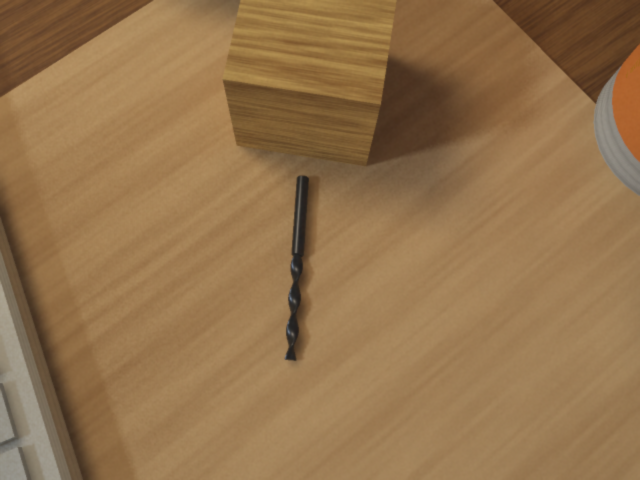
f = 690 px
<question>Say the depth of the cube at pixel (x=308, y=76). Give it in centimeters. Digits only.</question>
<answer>19.3</answer>
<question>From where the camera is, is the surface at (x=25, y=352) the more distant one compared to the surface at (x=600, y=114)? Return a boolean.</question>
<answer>false</answer>
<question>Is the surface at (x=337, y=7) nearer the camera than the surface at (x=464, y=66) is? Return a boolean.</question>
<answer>true</answer>
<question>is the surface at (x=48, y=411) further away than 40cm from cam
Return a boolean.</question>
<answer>false</answer>
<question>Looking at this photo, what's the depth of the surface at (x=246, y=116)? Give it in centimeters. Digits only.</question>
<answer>21.2</answer>
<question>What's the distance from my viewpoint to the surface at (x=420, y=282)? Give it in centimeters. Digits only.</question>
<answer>22.3</answer>
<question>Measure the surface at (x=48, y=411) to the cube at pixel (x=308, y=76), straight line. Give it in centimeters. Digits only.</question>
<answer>12.1</answer>
